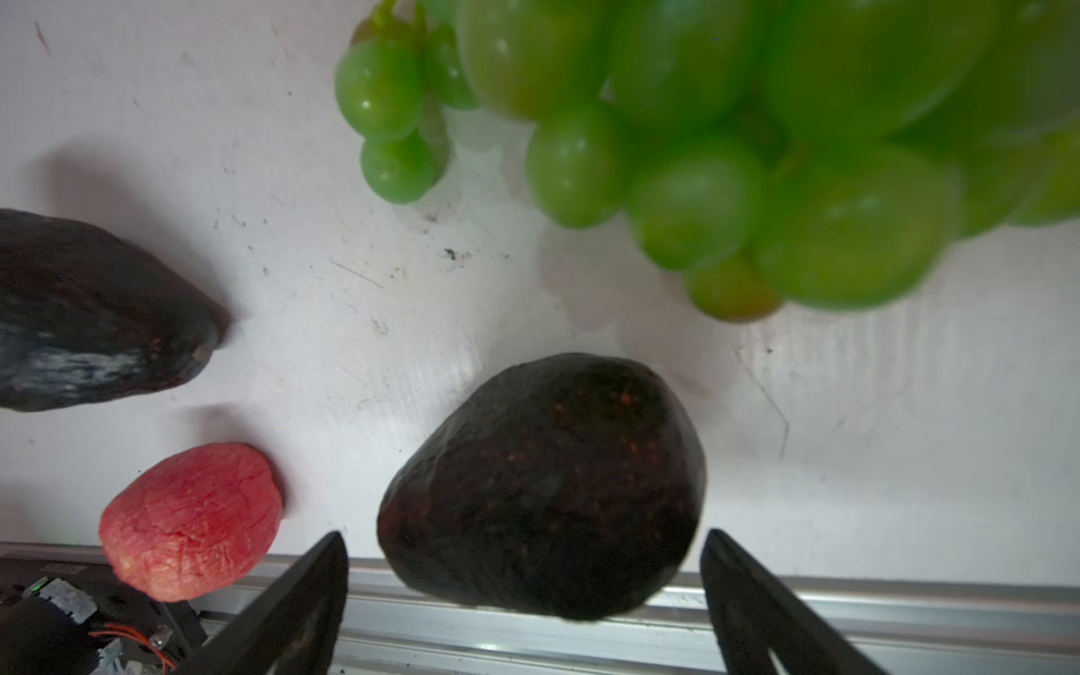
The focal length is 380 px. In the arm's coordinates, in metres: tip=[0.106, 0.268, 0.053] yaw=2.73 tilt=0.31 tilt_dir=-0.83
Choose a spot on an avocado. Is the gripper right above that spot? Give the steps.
Avocado: pixel (107, 327)
Spot straight below the gripper: (516, 551)
Error right in the picture ≈ -0.135 m
Error up in the picture ≈ 0.042 m
Picture right, in the arm's axes = (cos(yaw), sin(yaw)) = (cos(2.73), sin(2.73)) = (-0.916, 0.400)
Picture up, in the arm's axes = (-sin(yaw), cos(yaw)) = (-0.400, -0.916)
Move = error right * picture right + error up * picture up = -0.135 * (-0.916, 0.400) + 0.042 * (-0.400, -0.916) = (0.107, -0.092) m
Goal = tip + move = (0.106, 0.268) + (0.107, -0.092) = (0.213, 0.176) m
Length of the move = sqrt(0.107^2 + (-0.092)^2) = 0.141 m
Lined up (within 0.02 m)? 0.141 >= 0.02, so no
